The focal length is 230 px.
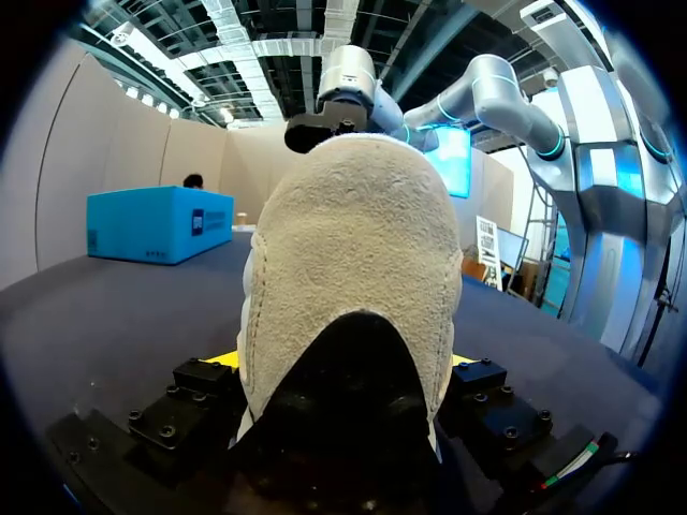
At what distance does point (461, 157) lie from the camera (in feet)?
5.412

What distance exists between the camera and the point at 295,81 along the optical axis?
3.393m

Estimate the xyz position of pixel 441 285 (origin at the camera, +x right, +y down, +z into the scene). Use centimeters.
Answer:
(2.8, 0.7, 6.0)

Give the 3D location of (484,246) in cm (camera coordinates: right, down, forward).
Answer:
(154.1, -17.9, 209.9)

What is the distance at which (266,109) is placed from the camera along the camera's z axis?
149.89 inches

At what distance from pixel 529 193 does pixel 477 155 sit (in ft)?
3.305

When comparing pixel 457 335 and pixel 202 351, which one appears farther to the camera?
pixel 457 335

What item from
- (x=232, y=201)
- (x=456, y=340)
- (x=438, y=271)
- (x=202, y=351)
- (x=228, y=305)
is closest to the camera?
(x=438, y=271)

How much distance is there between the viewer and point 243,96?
11.729ft

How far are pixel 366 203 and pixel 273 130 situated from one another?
107.90 inches

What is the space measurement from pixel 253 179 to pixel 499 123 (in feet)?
8.121

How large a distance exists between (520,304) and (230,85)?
5504 millimetres

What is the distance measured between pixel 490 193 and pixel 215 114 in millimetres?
5625

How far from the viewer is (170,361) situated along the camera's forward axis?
11.4 cm

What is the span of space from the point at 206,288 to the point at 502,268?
268.1cm

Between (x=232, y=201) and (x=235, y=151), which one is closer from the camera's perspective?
(x=232, y=201)

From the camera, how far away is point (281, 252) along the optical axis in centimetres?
6.0

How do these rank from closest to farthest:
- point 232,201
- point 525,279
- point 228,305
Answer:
1. point 228,305
2. point 232,201
3. point 525,279

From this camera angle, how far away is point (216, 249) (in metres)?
0.505

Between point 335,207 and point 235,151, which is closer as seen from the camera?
point 335,207

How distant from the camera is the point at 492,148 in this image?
9.998ft

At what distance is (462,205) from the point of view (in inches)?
83.73

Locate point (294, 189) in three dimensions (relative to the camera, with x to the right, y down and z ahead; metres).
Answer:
(-0.014, -0.021, 0.062)
